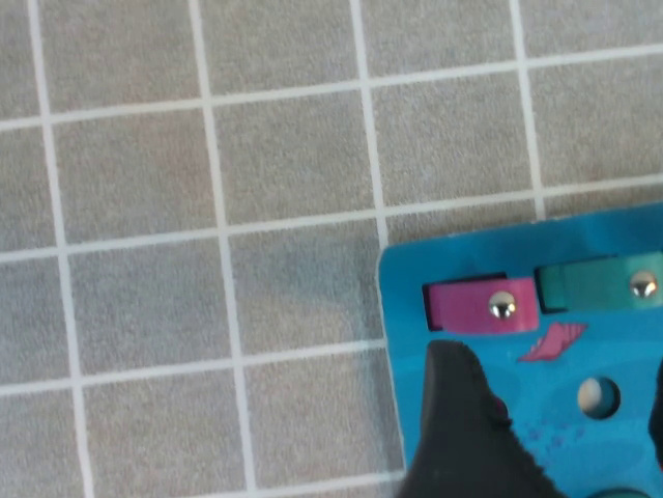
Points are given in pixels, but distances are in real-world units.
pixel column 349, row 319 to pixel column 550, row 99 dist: 0.09 m
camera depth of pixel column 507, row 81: 0.20 m
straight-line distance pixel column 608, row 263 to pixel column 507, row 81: 0.07 m
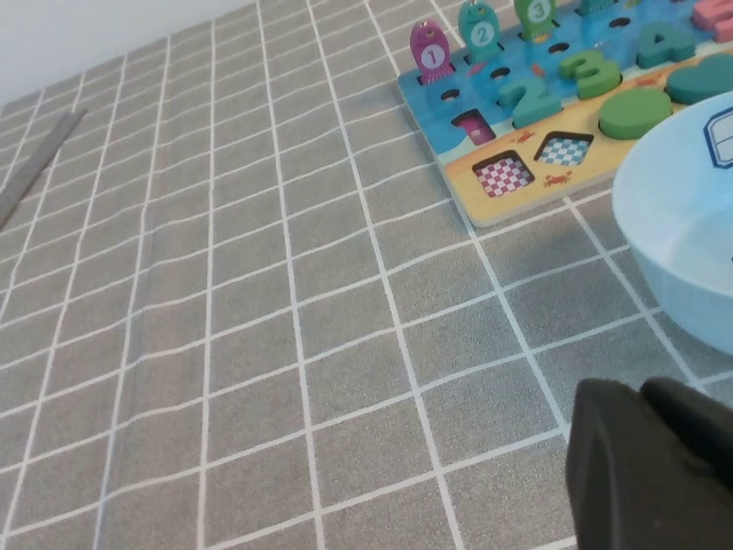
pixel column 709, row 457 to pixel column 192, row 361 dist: 0.29 m
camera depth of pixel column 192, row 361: 0.34 m
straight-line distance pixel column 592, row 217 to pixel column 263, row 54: 0.37 m
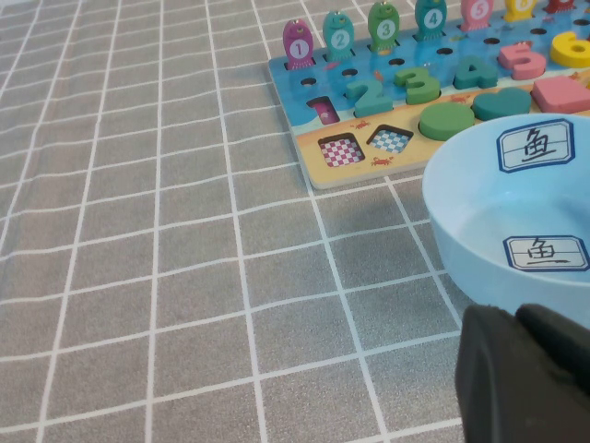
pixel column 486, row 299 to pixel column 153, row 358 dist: 0.15 m
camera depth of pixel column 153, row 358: 0.26 m
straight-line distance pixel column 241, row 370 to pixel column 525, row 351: 0.18 m
